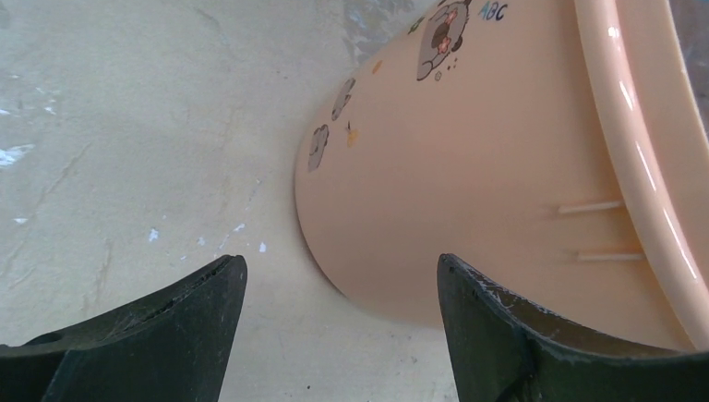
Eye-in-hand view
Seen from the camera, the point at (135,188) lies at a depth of 24.4 centimetres.
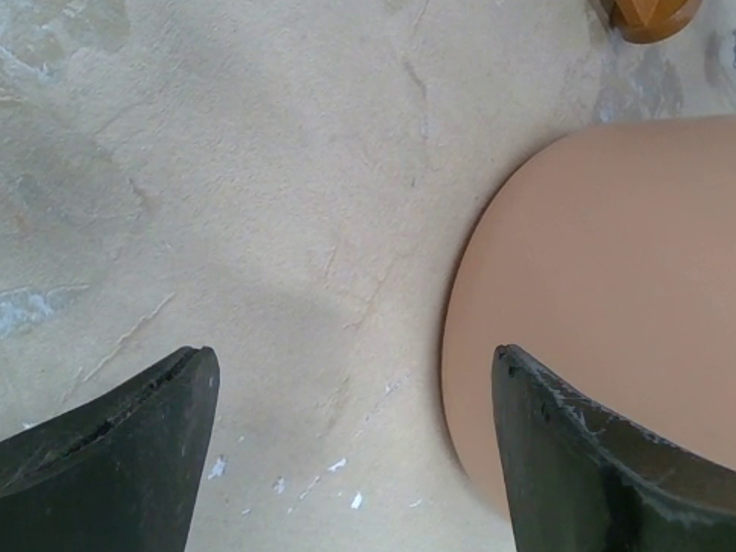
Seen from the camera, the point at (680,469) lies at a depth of 7.9 centimetres.
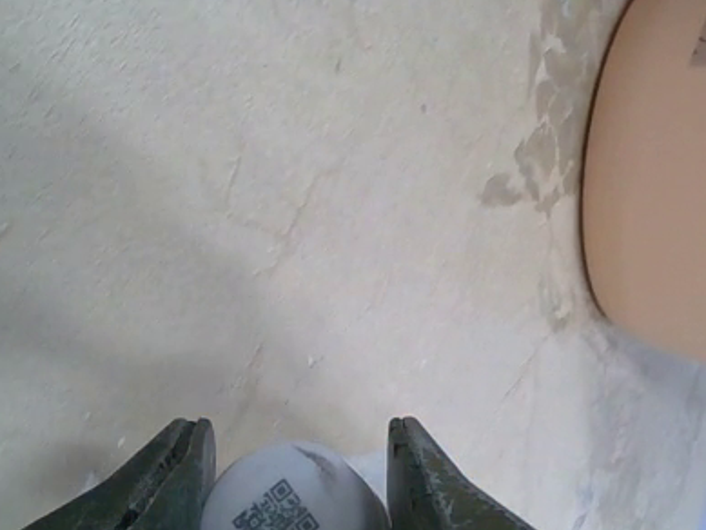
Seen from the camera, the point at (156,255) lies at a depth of 18.4 centimetres.
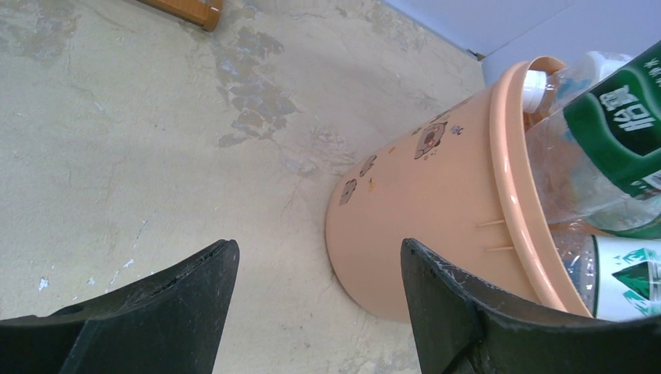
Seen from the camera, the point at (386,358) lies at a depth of 40.4 centimetres.
